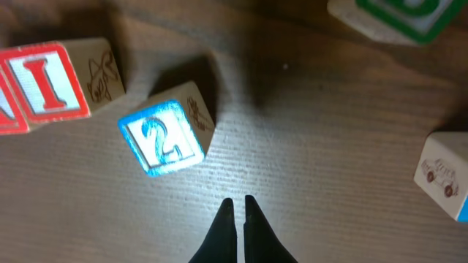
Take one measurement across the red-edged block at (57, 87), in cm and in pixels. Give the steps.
True size ≈ 3.1 cm
Opposite edges: (48, 42), (65, 120)
Size in pixels = √((65 - 48)² + (120 - 42)²) = 80 px
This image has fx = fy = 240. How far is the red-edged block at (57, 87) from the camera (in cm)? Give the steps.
Distance from the camera = focal length · true size / size in pixels = 240 · 3.1 / 80 = 9.3 cm
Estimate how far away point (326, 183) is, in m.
0.136
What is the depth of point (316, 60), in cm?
10.9
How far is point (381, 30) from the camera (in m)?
0.079
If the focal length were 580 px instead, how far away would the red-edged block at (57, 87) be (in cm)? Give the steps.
Distance from the camera = focal length · true size / size in pixels = 580 · 3.1 / 80 = 22.5 cm
